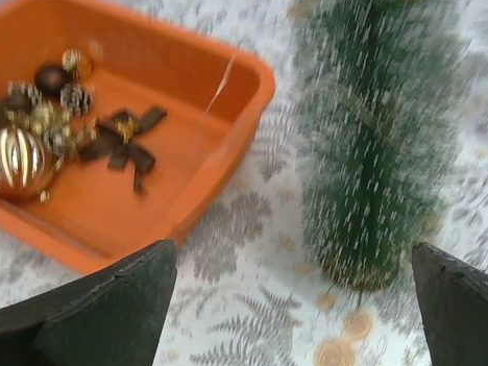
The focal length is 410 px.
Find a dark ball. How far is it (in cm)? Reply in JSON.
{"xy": [50, 79], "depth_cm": 52.6}
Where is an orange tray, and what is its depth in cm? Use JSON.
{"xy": [150, 62], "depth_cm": 52.1}
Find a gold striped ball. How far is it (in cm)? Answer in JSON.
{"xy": [16, 169], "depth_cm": 43.0}
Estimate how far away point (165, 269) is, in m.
0.138
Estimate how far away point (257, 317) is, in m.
0.414
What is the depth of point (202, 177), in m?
0.369
